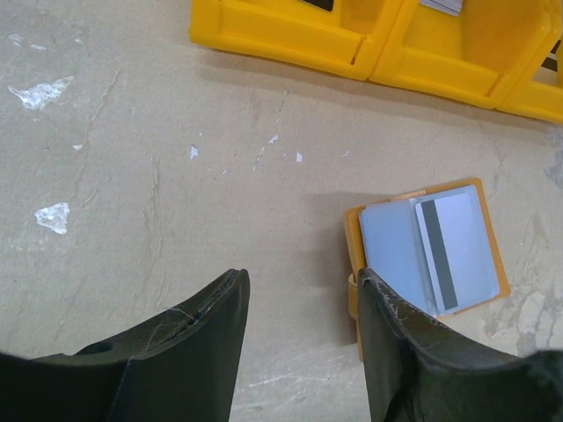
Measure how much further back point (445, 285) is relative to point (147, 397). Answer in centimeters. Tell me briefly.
Estimated 21.5 centimeters.
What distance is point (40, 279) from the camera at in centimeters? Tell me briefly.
Depth: 21.6 centimeters.
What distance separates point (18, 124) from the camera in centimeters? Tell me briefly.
Roughly 22.2 centimeters.
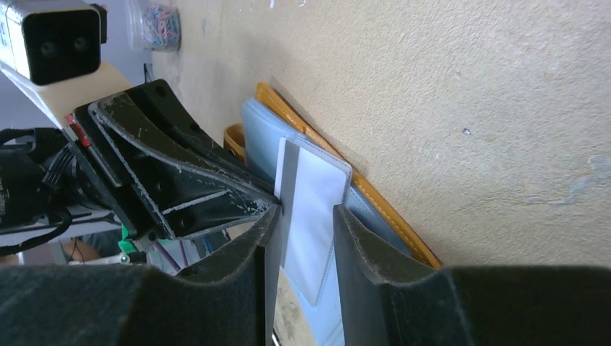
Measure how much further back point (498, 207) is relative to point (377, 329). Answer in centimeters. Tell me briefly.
Estimated 3.6 centimeters.
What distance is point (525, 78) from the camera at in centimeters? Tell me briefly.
Depth: 8.6 centimeters.
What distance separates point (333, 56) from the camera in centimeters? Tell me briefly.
Roughly 15.3 centimeters.
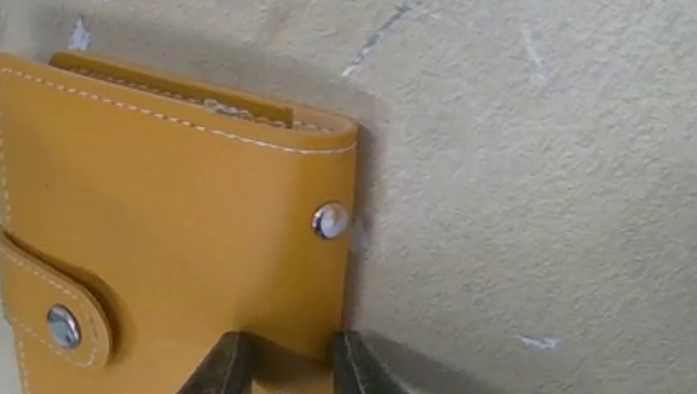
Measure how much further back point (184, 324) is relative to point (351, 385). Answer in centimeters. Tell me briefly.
Estimated 3.1 centimeters.
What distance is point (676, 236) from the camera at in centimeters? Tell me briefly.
Depth: 11.7 centimeters.
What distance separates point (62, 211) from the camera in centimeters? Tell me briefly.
Roughly 15.4 centimeters.
